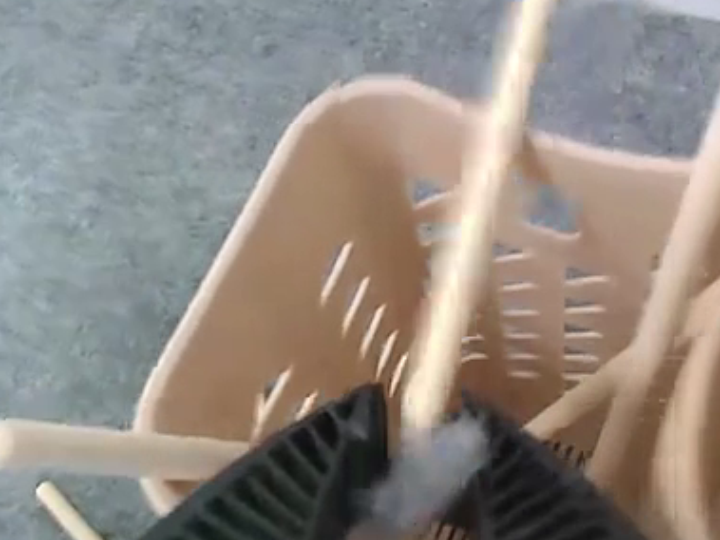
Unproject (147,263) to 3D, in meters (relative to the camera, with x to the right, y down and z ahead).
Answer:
(-0.076, -0.002, 0.320)

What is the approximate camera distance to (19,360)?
0.315 m

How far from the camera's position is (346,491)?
4.50 inches

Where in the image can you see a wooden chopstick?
(489, 200)

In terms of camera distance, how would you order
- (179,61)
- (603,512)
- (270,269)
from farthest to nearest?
1. (179,61)
2. (270,269)
3. (603,512)

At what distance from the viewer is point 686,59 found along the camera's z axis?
0.310m

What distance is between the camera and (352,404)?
0.411ft

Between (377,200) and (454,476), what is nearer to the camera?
(454,476)

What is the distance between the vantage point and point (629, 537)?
0.096m

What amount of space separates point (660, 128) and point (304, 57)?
0.140 m

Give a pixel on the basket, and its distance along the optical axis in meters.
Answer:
[297,314], 0.166 meters

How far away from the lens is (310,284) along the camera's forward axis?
168mm

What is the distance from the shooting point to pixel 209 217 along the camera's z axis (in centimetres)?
32.2

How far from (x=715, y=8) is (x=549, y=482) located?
0.261 metres

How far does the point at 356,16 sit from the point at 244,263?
0.734 feet

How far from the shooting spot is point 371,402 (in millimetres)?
125

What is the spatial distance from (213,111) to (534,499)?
0.869ft

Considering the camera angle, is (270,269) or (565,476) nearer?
(565,476)

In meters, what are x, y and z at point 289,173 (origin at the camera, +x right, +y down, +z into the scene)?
(-0.012, -0.017, 0.152)
